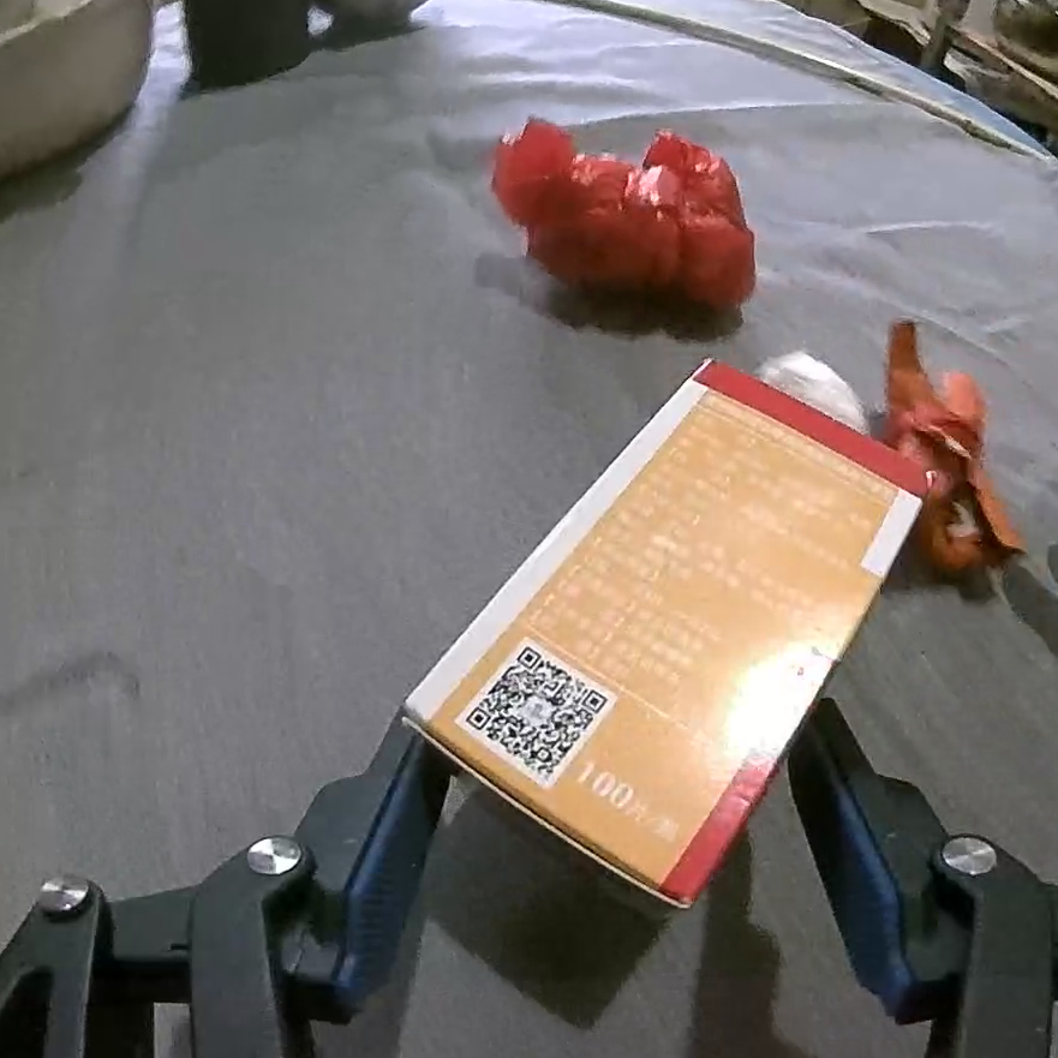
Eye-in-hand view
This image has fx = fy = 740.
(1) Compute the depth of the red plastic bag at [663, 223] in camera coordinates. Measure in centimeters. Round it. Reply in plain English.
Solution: From the viewpoint of this photo, the red plastic bag at [663, 223] is 21 centimeters away.
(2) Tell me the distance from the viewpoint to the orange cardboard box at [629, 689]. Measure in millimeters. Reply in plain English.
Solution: The camera is separated from the orange cardboard box at [629, 689] by 92 millimeters.
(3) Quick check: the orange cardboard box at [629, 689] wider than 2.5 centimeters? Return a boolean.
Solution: true
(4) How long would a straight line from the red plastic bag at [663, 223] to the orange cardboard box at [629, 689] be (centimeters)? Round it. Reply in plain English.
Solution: The red plastic bag at [663, 223] and the orange cardboard box at [629, 689] are 16 centimeters apart.
